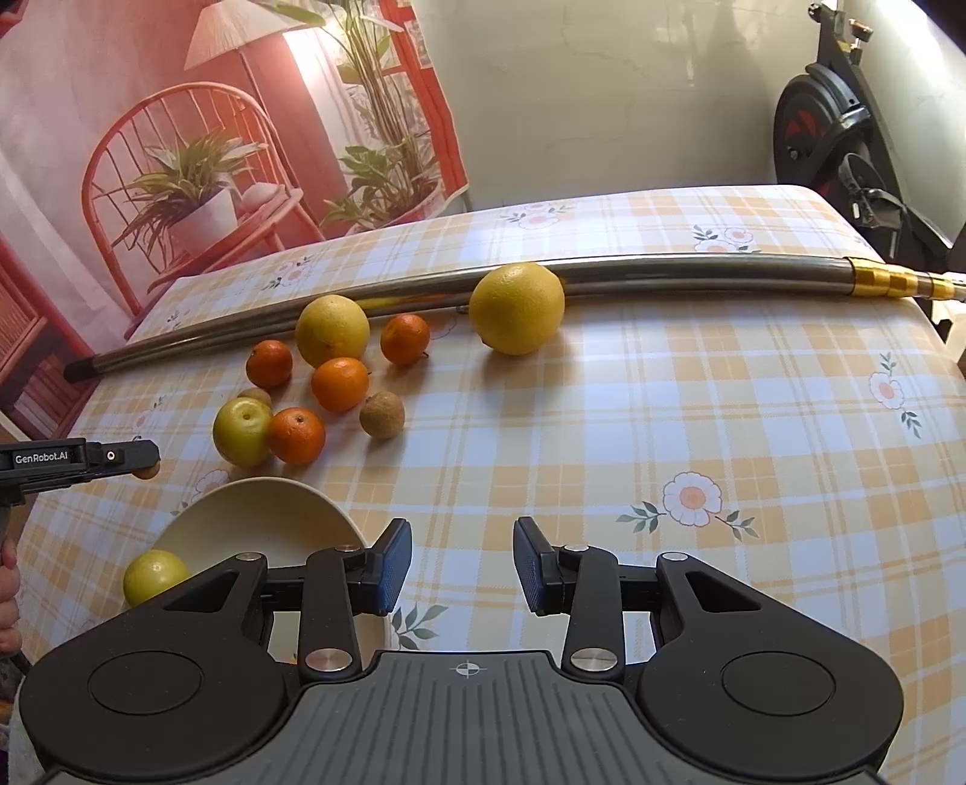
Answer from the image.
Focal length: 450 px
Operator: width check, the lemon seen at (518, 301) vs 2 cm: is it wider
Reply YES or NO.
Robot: YES
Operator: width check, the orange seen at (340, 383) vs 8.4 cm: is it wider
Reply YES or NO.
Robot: NO
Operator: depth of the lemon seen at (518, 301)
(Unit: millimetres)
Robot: 259
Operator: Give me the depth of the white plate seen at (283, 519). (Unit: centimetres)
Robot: 24.7
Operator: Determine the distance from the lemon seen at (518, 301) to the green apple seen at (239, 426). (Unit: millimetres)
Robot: 192
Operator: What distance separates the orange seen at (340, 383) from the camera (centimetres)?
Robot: 28.5
